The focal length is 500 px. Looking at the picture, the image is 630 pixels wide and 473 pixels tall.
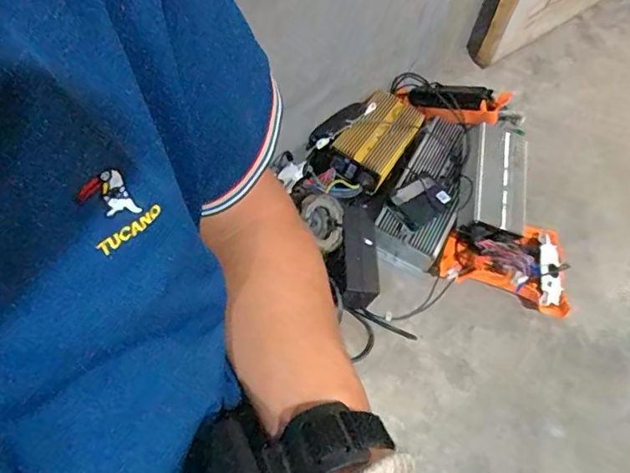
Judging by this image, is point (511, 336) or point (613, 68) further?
point (613, 68)

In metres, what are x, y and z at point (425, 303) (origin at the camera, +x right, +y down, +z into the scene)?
(0.215, 0.131, 0.980)

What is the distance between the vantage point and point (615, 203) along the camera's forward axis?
110.7 centimetres

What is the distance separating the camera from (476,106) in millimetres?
1059

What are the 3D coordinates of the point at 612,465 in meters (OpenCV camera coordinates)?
(0.512, 0.395, 0.869)

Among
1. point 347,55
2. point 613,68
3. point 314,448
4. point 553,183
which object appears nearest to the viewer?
point 314,448

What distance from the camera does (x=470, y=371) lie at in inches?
37.22

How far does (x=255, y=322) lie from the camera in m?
0.313

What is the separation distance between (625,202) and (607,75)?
35.8cm

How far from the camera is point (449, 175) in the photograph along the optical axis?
40.40 inches

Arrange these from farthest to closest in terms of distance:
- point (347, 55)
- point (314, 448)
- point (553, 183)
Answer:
point (553, 183) → point (347, 55) → point (314, 448)

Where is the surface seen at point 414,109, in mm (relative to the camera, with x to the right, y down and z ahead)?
(215, -277, 1096)

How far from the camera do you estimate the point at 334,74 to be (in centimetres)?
96.3

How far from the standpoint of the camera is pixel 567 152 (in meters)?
1.168

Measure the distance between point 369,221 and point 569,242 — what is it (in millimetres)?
444

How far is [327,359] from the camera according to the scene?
29.1cm

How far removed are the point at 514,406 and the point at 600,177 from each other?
0.572 m

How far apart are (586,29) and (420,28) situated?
575 millimetres

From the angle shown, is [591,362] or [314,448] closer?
[314,448]

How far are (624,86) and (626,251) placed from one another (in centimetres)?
44.8

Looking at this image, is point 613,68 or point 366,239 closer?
point 366,239

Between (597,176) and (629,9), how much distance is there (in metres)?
0.539

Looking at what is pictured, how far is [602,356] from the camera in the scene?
96.9 centimetres
